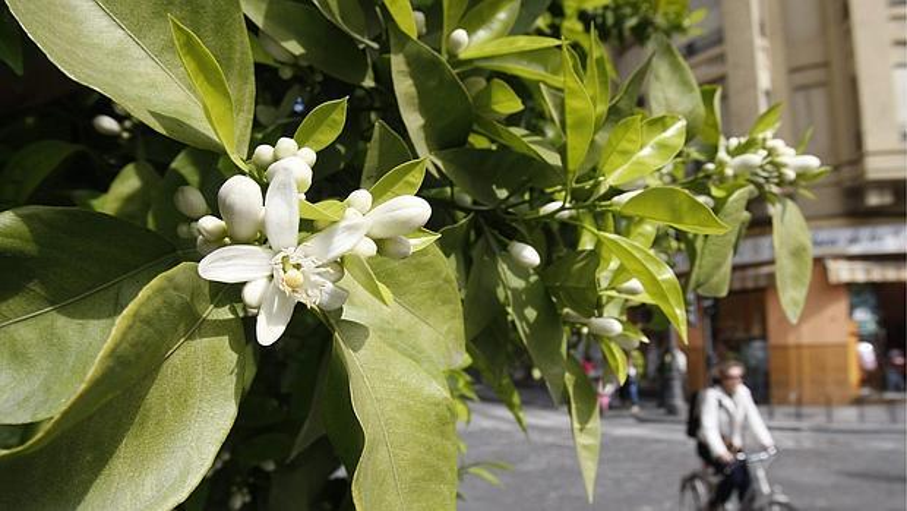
What's the z-distance of the green leaf located at column 536, row 322 from the camera, in centimeters? Return JSON.

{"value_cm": 67.3}

